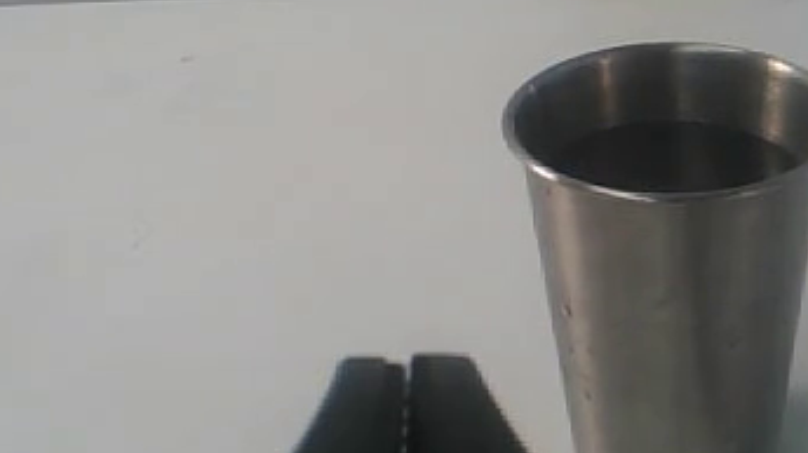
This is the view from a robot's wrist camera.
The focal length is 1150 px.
If I flick the tumbler sideways toward whichever left-or-right border of the image is closest, does it go right or left?
Right.

On a centred gripper, which side is a bumper pad against the tumbler least needed, right or left?
Left.

